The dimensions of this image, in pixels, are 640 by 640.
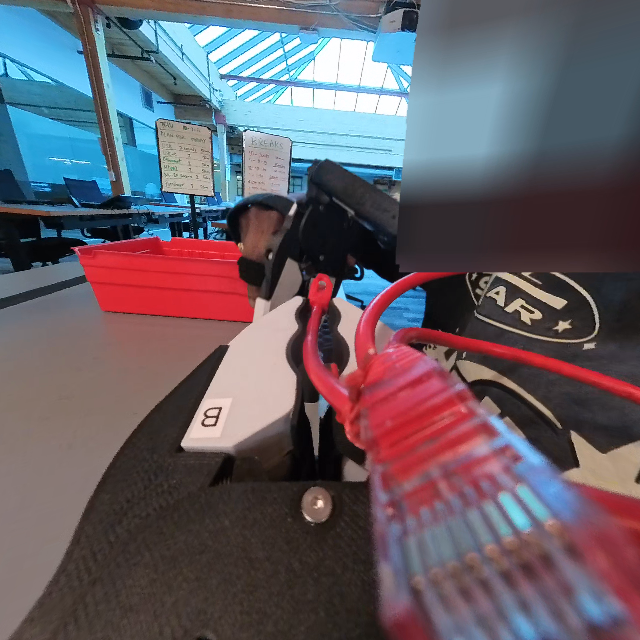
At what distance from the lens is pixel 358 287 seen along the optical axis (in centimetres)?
257.2

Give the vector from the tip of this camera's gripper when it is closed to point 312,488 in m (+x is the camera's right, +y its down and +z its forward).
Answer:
(-0.001, 0.042, -0.092)

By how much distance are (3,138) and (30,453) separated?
608.9 cm

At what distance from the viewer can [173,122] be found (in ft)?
4.24

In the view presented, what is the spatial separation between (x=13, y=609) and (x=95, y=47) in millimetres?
5358

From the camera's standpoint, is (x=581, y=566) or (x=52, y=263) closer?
(x=581, y=566)

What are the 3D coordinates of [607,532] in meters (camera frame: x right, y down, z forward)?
(0.041, 0.030, 0.038)

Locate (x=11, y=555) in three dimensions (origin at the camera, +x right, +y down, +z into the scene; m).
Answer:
(-0.162, 0.124, 0.141)

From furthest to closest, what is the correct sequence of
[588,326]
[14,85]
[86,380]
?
[14,85], [86,380], [588,326]

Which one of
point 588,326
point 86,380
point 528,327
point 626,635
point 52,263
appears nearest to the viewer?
point 626,635

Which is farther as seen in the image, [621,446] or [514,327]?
[514,327]

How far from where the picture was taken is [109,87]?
3.52 metres

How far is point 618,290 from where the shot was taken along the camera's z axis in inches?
6.60

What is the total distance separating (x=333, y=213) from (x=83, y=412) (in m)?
0.28

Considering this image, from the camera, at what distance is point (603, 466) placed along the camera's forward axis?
0.430 feet

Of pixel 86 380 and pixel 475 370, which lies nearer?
pixel 475 370

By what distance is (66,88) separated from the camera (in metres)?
4.25

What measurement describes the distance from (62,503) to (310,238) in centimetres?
24.7

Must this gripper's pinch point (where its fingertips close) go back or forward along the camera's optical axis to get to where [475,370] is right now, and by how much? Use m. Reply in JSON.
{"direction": "forward", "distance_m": 0.079}

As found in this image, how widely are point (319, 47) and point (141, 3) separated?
118.25 inches

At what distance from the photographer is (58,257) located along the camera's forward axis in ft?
7.67

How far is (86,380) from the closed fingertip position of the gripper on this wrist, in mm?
287

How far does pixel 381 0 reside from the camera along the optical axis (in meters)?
3.06

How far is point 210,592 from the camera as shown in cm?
4.0

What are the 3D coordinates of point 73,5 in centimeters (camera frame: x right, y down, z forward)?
(-288.3, -367.8, 313.7)

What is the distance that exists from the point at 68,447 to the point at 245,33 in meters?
7.23

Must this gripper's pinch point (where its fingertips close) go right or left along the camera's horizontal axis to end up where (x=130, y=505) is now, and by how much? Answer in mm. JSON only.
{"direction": "left", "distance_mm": 37}
